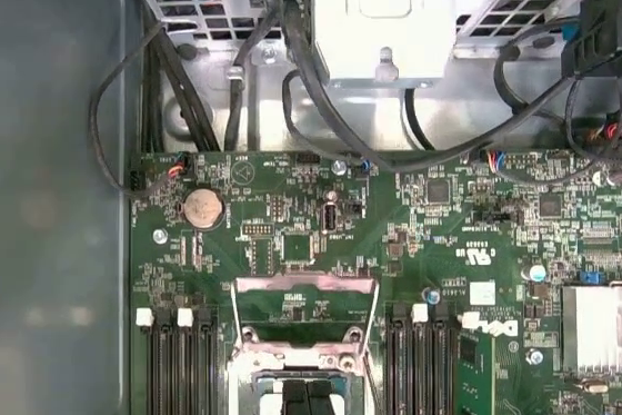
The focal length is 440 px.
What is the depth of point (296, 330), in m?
0.230
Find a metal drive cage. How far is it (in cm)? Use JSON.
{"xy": [382, 12], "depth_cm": 15.0}
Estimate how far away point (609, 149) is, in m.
0.221
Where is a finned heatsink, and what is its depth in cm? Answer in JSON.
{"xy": [604, 328], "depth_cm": 21.6}
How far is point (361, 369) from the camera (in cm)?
22.6
